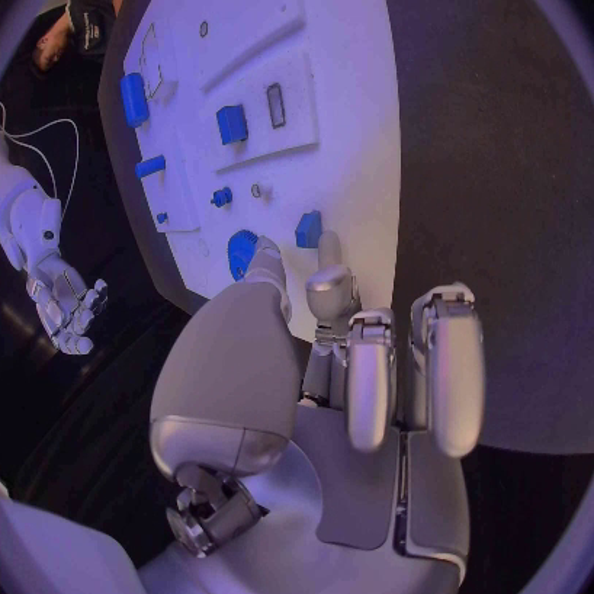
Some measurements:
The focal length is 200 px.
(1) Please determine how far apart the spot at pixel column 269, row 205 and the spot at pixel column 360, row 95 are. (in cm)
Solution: 10.3
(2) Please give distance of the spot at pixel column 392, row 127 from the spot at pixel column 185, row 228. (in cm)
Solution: 25.7
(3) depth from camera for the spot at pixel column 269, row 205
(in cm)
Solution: 16.6
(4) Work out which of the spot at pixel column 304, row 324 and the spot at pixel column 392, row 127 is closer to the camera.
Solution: spot at pixel column 392, row 127
